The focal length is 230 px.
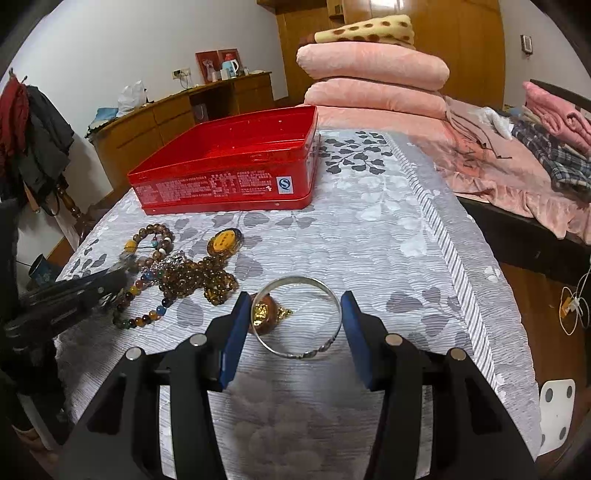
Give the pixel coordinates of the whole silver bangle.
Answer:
(299,318)

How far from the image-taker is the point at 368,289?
15.6cm

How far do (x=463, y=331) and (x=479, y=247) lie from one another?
9.7 centimetres

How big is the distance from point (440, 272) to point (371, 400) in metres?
0.111

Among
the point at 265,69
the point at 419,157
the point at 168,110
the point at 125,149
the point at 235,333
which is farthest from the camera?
the point at 265,69

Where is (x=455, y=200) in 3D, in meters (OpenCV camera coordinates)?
(0.194, -0.051, 0.223)

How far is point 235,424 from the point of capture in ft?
0.309

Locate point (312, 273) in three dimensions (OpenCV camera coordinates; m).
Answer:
(0.012, 0.024, 0.174)

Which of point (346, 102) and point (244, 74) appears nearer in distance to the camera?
point (346, 102)

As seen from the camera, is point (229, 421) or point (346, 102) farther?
point (346, 102)

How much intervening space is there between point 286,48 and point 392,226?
13.871ft

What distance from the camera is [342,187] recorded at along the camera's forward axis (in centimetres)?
25.9

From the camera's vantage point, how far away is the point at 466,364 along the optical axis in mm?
52

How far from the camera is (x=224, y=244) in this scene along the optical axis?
20.0 centimetres

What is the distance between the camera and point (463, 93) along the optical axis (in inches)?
75.76

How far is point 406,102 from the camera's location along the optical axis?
70.8 cm

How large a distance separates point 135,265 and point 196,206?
103mm

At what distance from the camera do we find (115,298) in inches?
6.42
